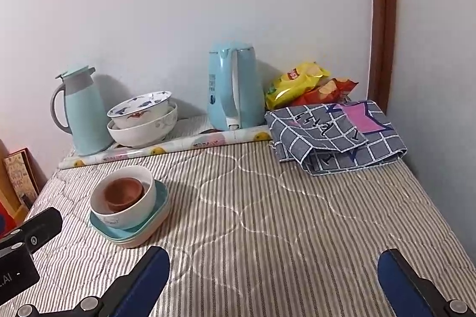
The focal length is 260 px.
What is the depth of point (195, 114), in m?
0.74
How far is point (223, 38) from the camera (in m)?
0.63
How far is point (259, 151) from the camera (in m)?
0.57
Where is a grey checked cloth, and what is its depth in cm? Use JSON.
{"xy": [350, 135], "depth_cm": 53.6}
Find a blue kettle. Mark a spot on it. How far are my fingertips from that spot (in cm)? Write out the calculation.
Where the fingertips would meet: pixel (276, 248), depth: about 12.9 cm
Blue kettle: pixel (234, 86), depth: about 54.1 cm
Ahead = object depth - fingertip depth = 54.1 - 12.9 = 41.2 cm
Right of the fingertips: about -8.7 cm
Down from the fingertips: about -23.4 cm
Total distance = sqrt(ahead^2 + right^2 + down^2) = sqrt(41.2^2 + (-8.7)^2 + (-23.4)^2) = 48.2 cm
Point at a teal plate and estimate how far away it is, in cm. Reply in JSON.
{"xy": [110, 232], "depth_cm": 34.8}
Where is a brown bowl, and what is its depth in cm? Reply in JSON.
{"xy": [124, 192], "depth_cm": 39.3}
